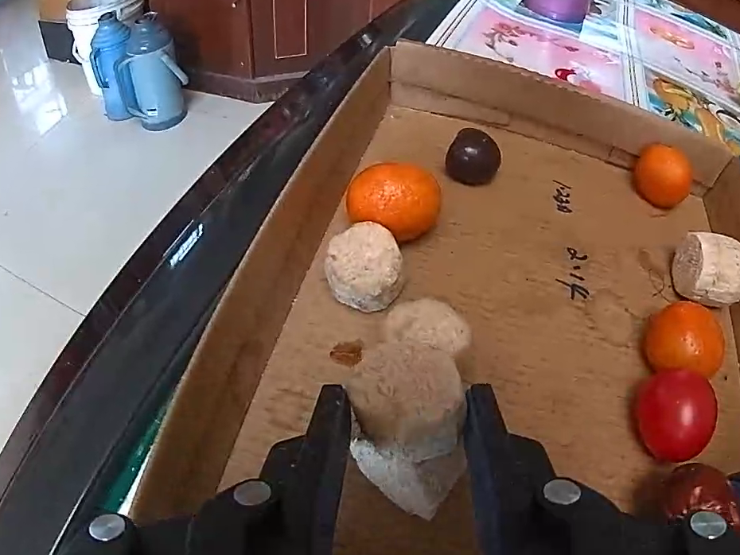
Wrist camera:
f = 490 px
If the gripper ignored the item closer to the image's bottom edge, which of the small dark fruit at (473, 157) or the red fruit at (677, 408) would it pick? The small dark fruit
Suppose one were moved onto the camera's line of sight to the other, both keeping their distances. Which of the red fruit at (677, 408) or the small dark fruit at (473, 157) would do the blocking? The red fruit
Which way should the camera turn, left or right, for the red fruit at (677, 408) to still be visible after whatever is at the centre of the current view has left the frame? Right
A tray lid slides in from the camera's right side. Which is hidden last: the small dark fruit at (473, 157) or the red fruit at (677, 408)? The small dark fruit
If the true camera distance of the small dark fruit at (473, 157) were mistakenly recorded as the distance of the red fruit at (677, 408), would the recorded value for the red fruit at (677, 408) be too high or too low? Too high
